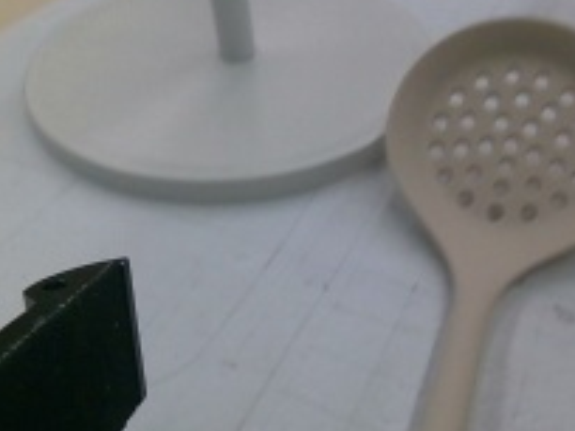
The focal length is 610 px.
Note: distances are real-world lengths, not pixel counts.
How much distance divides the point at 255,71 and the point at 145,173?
89mm

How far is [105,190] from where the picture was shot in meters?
0.28

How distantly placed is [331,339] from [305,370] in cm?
1.5

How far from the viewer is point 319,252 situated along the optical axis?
24.4 cm

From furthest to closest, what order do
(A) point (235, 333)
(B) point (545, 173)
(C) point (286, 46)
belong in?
(C) point (286, 46), (B) point (545, 173), (A) point (235, 333)

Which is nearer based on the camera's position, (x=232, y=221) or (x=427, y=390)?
(x=427, y=390)

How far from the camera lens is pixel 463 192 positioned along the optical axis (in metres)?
0.25

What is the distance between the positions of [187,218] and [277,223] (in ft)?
0.12

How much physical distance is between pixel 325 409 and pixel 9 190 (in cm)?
17.4

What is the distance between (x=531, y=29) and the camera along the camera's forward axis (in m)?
0.25

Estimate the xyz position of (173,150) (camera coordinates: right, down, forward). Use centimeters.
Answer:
(-4.8, -2.8, 27.8)

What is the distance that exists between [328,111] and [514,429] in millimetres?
170

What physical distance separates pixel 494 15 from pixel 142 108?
23.2 cm

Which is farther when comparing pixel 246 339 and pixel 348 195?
pixel 348 195

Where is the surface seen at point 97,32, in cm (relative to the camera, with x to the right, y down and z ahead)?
(-10.3, -10.0, 36.0)

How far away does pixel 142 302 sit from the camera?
23.1 cm

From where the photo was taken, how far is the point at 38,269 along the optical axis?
24.7 cm

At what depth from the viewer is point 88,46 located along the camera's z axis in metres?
0.35

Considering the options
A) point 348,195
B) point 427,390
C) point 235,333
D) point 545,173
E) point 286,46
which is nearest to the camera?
point 427,390

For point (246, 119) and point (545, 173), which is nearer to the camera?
point (545, 173)

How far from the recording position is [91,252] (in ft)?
0.83

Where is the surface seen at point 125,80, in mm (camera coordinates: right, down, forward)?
(-79, -67, 323)

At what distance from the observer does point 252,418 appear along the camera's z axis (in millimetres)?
194
